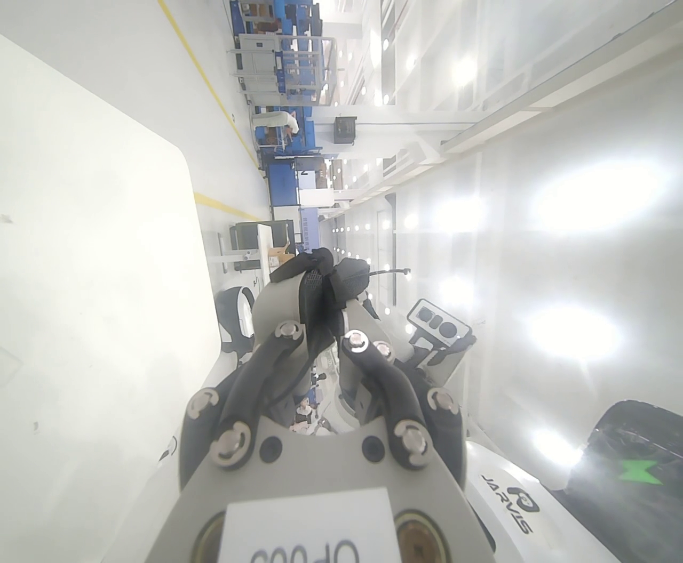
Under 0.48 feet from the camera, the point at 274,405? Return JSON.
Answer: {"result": true}
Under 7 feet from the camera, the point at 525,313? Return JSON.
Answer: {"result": false}
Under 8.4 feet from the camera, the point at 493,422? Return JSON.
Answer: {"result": false}
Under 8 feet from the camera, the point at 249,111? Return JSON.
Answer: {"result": false}
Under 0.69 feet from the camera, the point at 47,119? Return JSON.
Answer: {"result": false}
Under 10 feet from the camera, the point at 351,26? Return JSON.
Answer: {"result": false}
